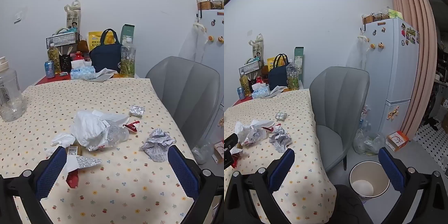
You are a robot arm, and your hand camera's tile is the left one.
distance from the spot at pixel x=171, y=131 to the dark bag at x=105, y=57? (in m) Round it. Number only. 0.60
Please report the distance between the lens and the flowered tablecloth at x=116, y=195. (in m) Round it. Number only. 0.19
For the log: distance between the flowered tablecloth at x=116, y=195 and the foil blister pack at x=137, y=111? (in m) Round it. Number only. 0.25
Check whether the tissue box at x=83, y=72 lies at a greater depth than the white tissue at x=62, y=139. Yes
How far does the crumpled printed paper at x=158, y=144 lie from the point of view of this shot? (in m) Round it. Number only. 0.24
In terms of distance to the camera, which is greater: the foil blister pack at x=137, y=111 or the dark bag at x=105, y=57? dark bag
